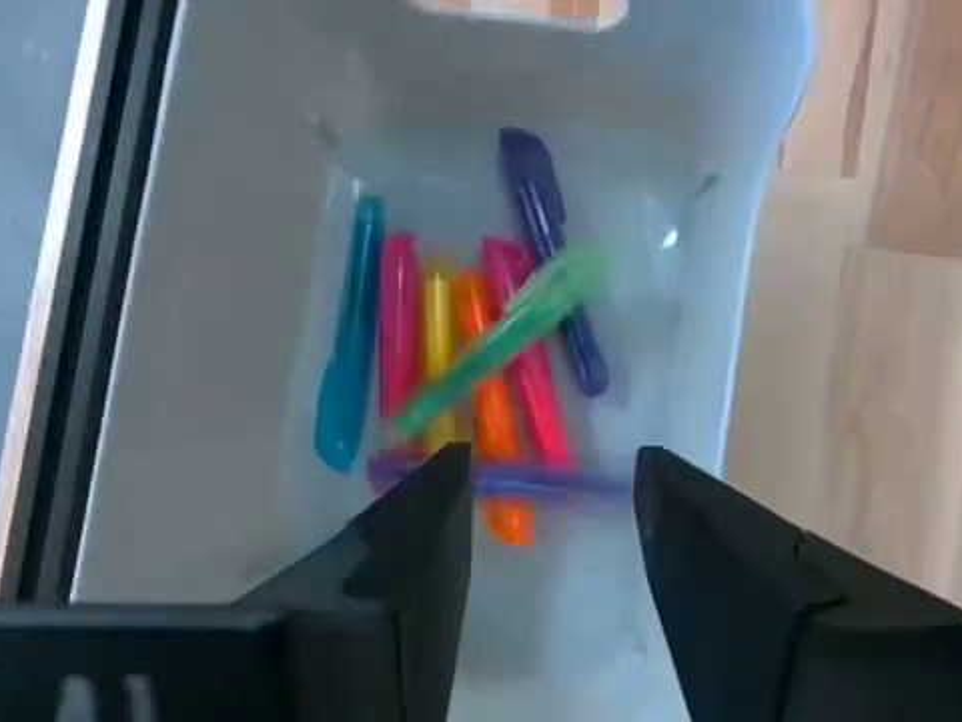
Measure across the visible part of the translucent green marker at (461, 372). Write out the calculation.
Real span ≈ 8.5 cm
Edges: (388, 437), (597, 253)
Span in the image = √((597 - 388)² + (437 - 253)²) = 278 px
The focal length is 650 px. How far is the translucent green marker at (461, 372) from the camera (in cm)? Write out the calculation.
Distance = focal length × real span / span in the image = 650 × 8.5 / 278 = 19.9 cm
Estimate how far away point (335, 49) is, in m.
0.18
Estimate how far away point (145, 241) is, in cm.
14.0
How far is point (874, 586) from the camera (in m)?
0.06
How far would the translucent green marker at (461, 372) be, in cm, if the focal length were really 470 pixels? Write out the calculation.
Distance = focal length × real span / span in the image = 470 × 8.5 / 278 = 14.4 cm
